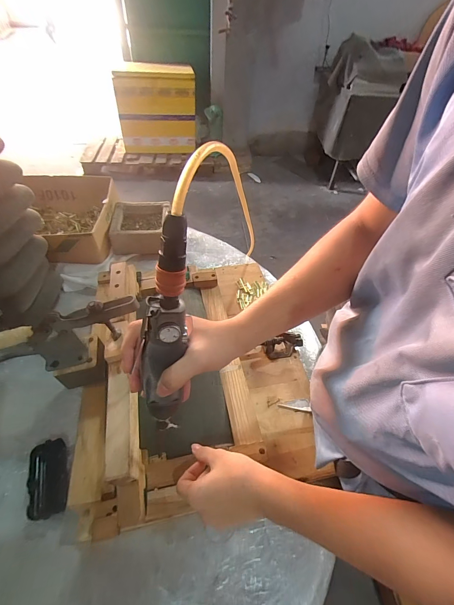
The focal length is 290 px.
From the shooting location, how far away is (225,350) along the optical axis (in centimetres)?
33.5

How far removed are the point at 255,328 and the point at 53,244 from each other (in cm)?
65.0

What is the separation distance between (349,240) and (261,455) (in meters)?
0.33

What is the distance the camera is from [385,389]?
24.2 cm

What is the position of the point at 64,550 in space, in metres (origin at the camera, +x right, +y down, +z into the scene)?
(-0.235, 0.358, 0.424)

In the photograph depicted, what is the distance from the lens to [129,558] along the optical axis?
1.378ft

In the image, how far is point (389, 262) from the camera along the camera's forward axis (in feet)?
0.83

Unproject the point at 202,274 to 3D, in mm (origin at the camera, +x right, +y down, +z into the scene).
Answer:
(-61, -68, 723)

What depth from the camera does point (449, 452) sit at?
179 mm

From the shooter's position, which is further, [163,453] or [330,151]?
[330,151]

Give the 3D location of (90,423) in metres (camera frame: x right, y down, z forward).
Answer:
(-0.227, 0.200, 0.487)

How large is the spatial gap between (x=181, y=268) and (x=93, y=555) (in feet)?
1.47

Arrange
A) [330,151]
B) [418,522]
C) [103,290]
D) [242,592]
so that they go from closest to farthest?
[418,522] → [242,592] → [103,290] → [330,151]

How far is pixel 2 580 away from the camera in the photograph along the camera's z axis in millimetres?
401

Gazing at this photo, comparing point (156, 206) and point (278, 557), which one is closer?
point (278, 557)

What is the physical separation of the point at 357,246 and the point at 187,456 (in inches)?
15.32

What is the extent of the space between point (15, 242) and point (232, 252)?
1.798 ft

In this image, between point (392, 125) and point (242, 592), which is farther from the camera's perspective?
point (242, 592)

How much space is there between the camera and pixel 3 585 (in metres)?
0.40

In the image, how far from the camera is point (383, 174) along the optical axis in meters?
0.30

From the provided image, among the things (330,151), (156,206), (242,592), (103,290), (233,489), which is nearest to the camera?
(233,489)

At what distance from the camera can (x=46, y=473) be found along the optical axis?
469 millimetres

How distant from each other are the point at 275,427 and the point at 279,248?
6.049 ft
